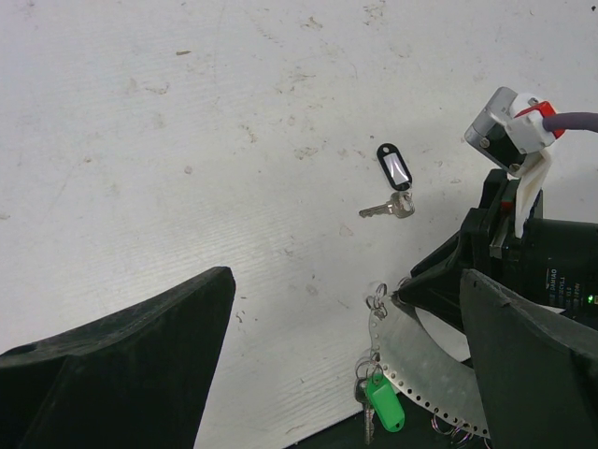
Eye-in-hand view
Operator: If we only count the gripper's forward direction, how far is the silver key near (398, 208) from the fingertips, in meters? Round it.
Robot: About 0.17 meters.
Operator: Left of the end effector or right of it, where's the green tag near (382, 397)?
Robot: Right.
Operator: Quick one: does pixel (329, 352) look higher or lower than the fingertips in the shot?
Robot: Lower.
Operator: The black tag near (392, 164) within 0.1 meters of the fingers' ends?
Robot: No.
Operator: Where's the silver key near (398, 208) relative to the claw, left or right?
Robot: Right.
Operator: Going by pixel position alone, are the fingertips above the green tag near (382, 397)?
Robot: Yes.
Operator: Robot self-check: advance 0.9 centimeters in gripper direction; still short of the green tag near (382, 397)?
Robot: Yes.
